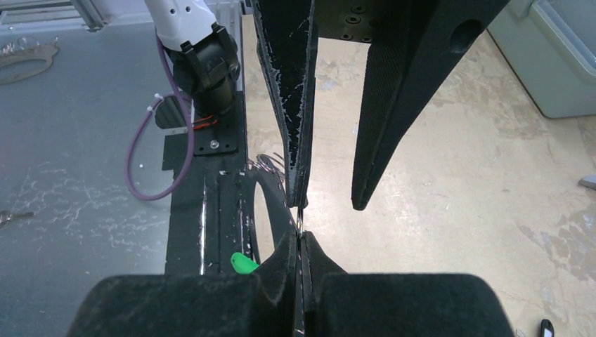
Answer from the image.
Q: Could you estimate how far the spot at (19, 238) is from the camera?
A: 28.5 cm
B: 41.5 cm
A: B
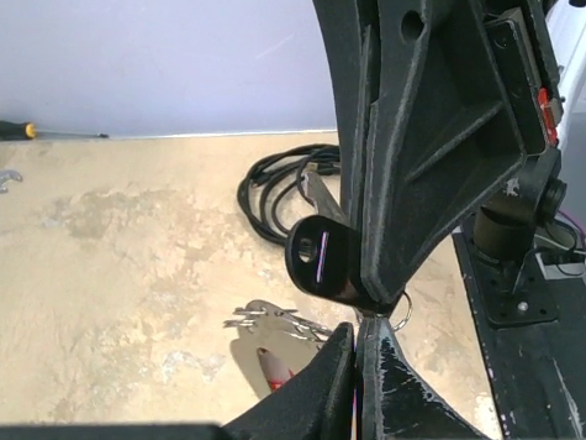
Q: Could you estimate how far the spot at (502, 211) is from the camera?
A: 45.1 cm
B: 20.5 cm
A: A
